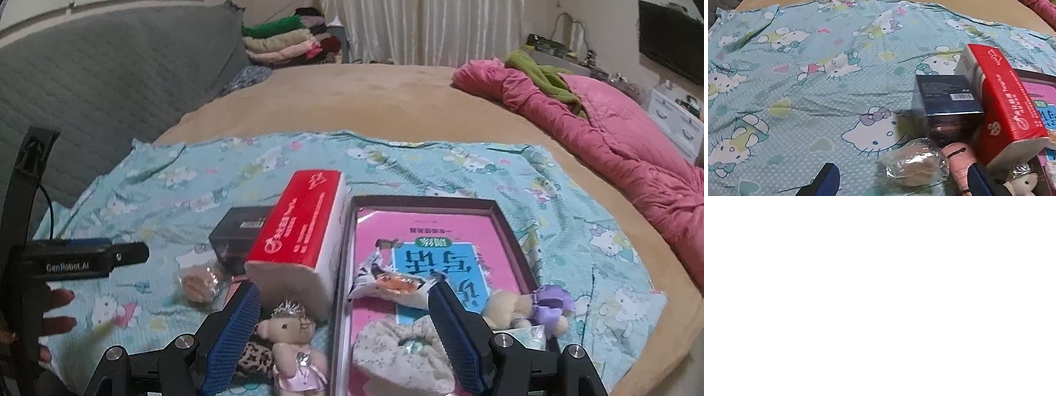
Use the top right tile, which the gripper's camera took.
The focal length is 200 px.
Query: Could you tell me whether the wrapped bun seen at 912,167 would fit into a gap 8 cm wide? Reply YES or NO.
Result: YES.
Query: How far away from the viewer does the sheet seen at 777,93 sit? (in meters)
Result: 0.266 m.
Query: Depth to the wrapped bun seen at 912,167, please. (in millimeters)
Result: 206 mm.
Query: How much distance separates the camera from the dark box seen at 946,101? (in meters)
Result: 0.235 m.
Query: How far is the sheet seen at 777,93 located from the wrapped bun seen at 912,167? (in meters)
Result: 0.235 m.
